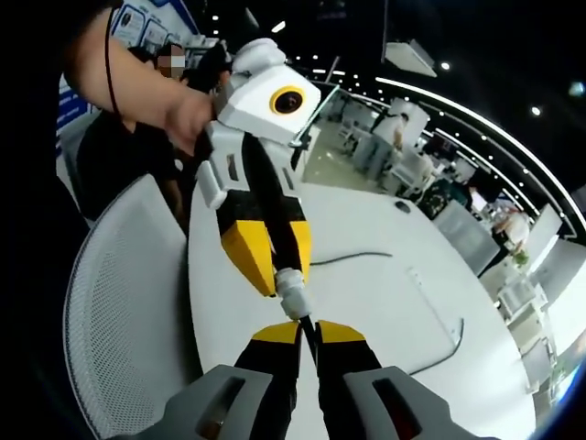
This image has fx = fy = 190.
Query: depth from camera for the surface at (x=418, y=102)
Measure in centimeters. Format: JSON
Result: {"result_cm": 378.8}
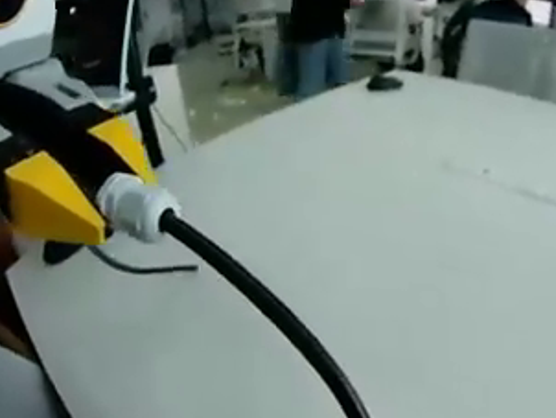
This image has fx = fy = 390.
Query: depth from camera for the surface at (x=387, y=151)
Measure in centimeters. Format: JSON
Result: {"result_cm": 62.2}
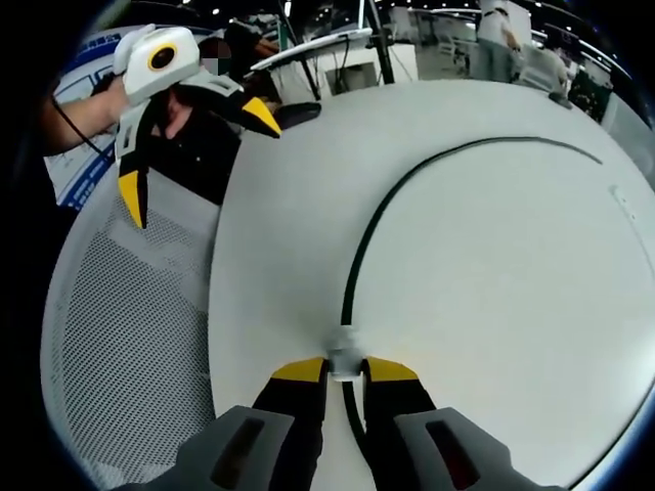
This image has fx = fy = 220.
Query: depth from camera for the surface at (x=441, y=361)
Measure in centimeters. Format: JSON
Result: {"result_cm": 10.8}
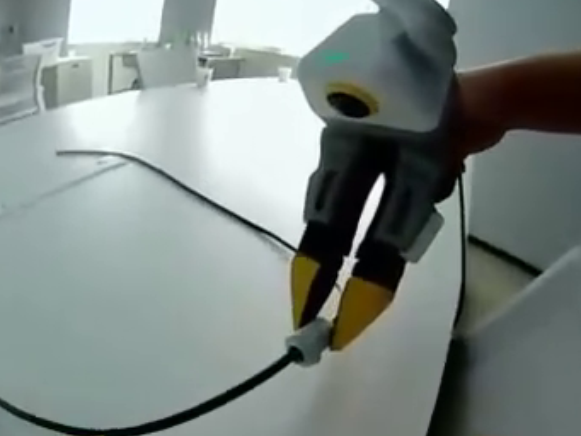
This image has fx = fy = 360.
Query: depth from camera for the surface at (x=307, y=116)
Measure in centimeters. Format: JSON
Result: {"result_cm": 114.3}
